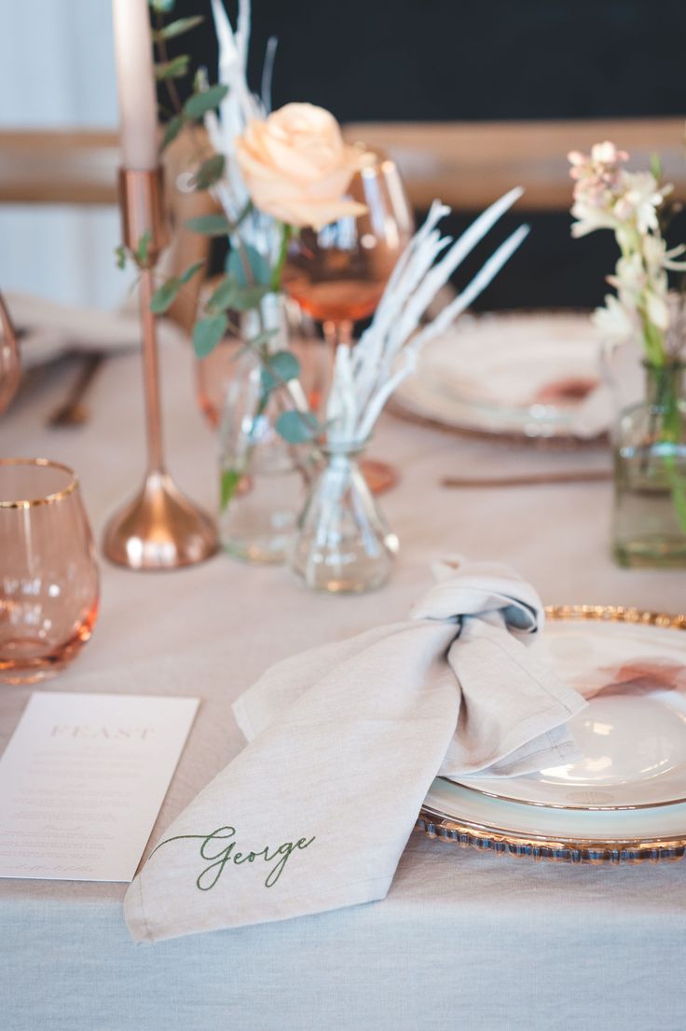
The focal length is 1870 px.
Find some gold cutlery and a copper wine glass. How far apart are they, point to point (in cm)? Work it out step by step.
Gold cutlery: pixel (529, 479), depth ~ 133.7 cm
Copper wine glass: pixel (351, 269), depth ~ 127.3 cm
Offset in the image plane ~ 19.1 cm
Depth offset = 133.7 - 127.3 = 6.4 cm
Distance = sqrt(offset in the image plane**2 + depth offset**2) = sqrt(19.1**2 + 6.4**2) = 20.1 cm
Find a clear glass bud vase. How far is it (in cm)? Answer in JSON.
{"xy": [258, 455], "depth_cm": 122.8}
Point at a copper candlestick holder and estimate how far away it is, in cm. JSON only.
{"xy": [158, 494], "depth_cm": 121.9}
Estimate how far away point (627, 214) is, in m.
1.11
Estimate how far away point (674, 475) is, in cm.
118.5
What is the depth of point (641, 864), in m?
0.92
